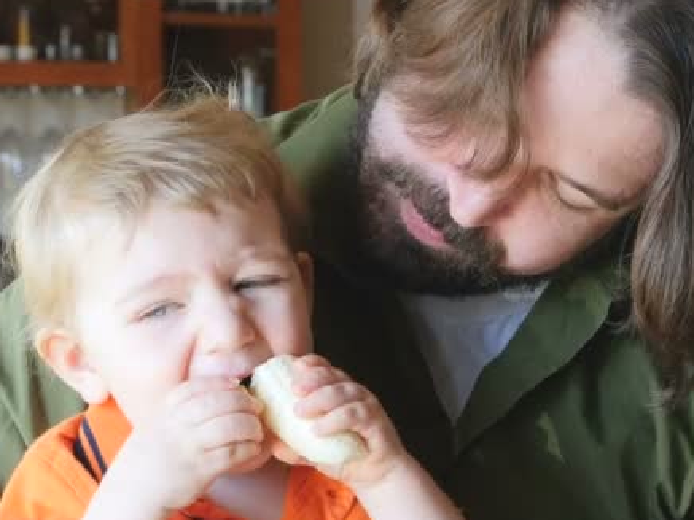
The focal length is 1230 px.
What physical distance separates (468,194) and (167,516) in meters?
0.41

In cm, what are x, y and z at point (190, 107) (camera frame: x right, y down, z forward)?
(-16, -15, 122)

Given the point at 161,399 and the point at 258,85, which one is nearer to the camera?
the point at 161,399

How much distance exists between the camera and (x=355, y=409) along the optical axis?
101cm

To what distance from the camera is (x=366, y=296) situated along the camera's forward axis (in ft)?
4.44

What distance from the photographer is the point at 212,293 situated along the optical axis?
1.04m

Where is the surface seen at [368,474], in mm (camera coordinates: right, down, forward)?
(18, 181, 1040)

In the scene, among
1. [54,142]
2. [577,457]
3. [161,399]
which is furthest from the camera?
[54,142]

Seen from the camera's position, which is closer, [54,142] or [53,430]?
[53,430]

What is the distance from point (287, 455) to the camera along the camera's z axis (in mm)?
1027

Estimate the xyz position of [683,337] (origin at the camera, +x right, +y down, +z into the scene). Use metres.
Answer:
(0.33, 0.08, 1.22)

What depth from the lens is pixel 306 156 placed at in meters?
1.37

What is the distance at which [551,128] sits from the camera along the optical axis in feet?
3.69

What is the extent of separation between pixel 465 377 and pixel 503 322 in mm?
82

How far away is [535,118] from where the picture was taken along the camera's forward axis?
113cm

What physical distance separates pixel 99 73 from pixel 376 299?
104 inches

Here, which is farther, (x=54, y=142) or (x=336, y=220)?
(x=54, y=142)

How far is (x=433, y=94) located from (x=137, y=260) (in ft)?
1.12

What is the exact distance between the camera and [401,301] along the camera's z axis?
53.0 inches

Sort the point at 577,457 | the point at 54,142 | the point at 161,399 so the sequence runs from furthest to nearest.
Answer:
the point at 54,142
the point at 577,457
the point at 161,399

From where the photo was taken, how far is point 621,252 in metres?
1.32

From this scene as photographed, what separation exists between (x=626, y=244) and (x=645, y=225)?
0.14 m

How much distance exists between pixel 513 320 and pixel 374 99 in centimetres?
28
